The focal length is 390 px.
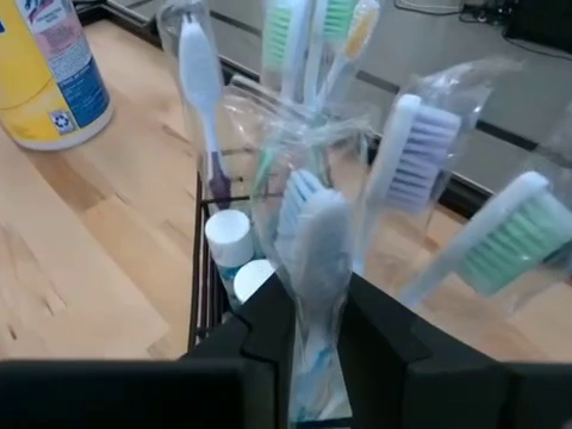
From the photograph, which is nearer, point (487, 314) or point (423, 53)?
point (487, 314)

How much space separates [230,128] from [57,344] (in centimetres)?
20.7

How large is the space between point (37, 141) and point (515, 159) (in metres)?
1.753

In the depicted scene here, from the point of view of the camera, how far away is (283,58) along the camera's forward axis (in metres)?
0.153

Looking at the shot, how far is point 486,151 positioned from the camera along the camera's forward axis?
1.672 metres

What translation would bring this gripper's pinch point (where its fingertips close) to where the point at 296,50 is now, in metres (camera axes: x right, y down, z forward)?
(-0.004, -0.082, 0.040)

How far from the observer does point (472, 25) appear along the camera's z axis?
8.177 feet

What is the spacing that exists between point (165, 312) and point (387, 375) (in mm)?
235

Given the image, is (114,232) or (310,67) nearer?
(310,67)

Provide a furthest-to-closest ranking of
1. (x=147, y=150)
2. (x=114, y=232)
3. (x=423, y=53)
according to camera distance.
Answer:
(x=423, y=53), (x=147, y=150), (x=114, y=232)

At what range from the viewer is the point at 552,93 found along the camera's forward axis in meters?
1.962

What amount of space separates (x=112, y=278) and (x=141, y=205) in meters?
0.076

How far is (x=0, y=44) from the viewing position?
0.310 meters

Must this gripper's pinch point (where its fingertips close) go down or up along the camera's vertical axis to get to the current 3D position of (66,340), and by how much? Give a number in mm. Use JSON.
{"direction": "down", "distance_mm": 68}

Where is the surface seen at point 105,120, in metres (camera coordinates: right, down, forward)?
(-0.197, -0.102, 0.416)

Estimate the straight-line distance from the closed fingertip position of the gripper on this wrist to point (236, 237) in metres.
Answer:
0.083

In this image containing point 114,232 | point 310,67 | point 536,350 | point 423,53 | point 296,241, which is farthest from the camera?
point 423,53

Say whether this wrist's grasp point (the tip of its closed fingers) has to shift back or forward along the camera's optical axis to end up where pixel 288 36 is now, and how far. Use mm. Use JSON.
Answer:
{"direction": "forward", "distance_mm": 37}

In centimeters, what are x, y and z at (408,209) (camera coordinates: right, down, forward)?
(3.2, -0.1, 10.3)

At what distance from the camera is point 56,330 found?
26.5cm

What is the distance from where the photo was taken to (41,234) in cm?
32.3

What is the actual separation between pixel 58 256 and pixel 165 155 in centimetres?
13.7

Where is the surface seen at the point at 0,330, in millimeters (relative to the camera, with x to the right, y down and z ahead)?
(-202, 82, 266)

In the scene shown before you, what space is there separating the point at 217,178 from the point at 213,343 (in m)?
0.129

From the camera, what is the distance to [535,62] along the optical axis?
85.36 inches

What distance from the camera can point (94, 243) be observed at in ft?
1.034

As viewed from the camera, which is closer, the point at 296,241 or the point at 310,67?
the point at 296,241
